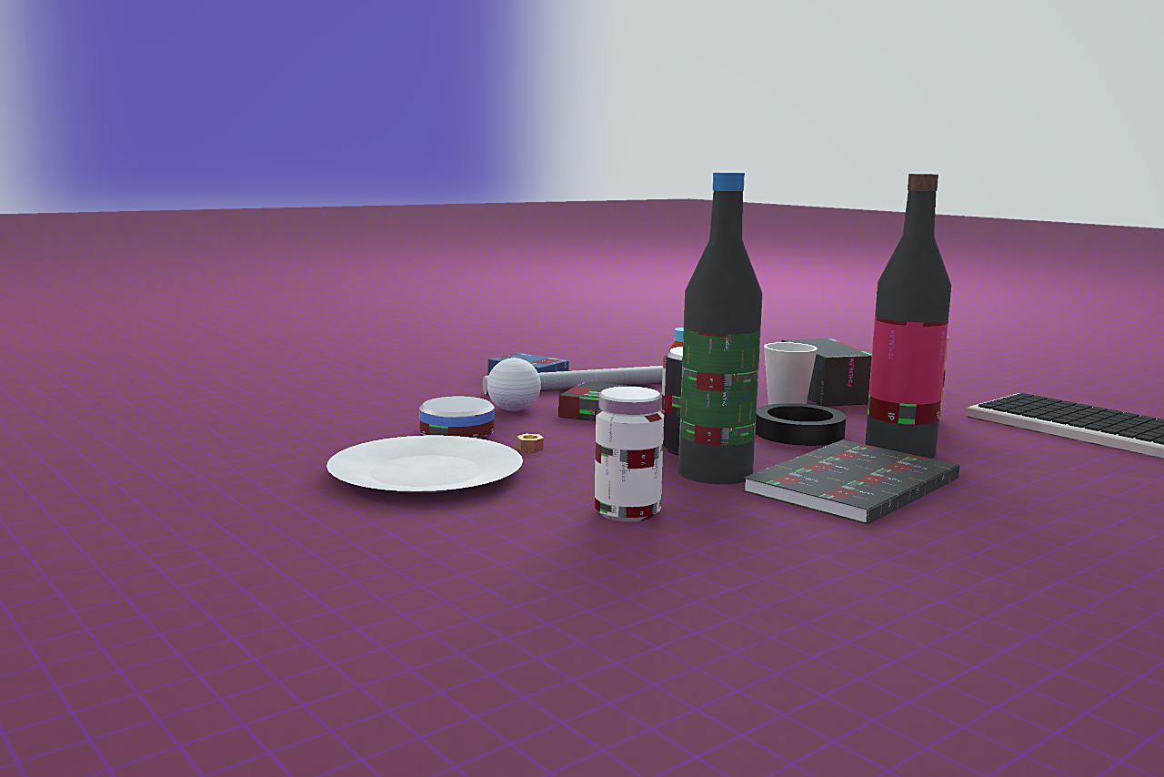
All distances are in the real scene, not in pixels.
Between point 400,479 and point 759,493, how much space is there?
348 mm

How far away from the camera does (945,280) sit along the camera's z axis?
1107mm

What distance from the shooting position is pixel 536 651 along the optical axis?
69.1 cm

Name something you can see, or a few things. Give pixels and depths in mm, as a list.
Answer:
- can (456,417): 1169 mm

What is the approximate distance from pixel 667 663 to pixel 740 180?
507mm

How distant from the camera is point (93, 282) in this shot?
2.480 meters

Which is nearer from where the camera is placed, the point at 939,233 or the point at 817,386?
the point at 817,386

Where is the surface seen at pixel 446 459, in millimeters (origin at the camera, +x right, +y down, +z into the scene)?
(-141, 74, 1099)

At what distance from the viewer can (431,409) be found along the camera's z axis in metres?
1.180

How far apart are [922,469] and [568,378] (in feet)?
1.727

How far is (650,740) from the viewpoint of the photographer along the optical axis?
590 mm

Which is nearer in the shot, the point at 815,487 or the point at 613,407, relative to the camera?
the point at 613,407

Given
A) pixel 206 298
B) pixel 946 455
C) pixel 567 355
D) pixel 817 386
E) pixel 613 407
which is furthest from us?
pixel 206 298

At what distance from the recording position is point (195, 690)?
2.086 ft

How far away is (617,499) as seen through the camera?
0.927 metres

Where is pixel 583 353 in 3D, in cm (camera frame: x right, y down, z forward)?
(0.2, -5.7, 170.8)

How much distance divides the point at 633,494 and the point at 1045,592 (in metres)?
0.335

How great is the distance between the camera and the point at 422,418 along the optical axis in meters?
1.190
